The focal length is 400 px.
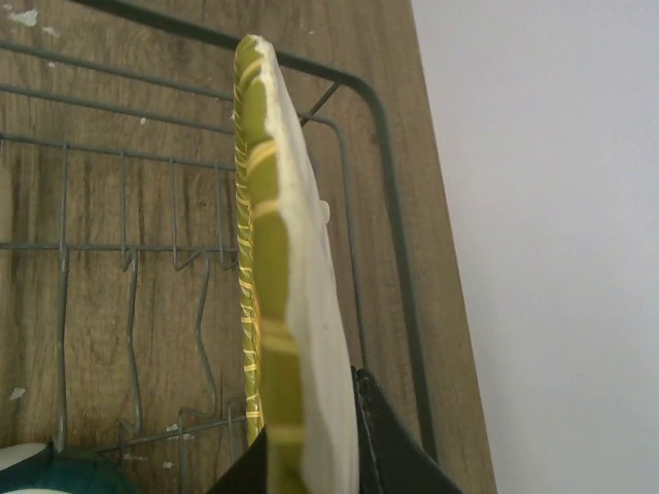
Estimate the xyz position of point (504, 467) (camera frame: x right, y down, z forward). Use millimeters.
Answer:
(164, 205, 368)

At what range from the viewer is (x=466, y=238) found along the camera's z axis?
41.4cm

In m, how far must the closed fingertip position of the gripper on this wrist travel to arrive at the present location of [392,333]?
0.27

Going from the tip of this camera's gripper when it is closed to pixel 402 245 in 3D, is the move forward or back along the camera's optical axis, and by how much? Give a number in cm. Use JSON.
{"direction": "forward", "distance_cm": 12.8}

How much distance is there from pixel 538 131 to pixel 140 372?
0.37 metres

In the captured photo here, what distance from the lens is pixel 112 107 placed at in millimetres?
264

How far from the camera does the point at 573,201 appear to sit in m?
0.33

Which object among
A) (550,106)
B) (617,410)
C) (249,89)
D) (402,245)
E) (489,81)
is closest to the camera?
(249,89)

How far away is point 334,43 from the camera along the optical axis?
40.1 cm

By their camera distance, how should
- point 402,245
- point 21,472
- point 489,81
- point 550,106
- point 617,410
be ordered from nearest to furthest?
point 21,472 < point 402,245 < point 617,410 < point 550,106 < point 489,81

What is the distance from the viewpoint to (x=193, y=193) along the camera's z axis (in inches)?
11.16

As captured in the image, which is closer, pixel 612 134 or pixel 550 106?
pixel 612 134

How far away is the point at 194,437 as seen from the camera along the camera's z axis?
0.25 m

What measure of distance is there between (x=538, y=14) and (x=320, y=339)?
1.365 ft

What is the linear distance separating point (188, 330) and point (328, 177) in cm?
17.5

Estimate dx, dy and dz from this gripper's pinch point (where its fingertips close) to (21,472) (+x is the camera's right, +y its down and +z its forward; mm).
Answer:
(-121, 54, 61)

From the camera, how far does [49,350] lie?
0.22m

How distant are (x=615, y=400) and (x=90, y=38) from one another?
456mm

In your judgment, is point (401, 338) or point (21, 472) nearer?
point (21, 472)

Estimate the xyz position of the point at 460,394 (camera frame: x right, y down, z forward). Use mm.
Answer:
(126, 140, 379)

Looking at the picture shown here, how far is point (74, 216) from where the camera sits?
0.785 feet

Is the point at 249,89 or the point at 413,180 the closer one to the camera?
the point at 249,89

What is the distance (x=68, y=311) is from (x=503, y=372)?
0.35 metres

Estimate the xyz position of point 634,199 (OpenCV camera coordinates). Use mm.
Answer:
(226, -35, 292)

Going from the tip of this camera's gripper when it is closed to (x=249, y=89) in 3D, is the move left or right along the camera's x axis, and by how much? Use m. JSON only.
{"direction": "left", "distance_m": 0.017}

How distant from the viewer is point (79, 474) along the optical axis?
0.543ft

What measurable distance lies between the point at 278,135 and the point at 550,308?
0.34 metres
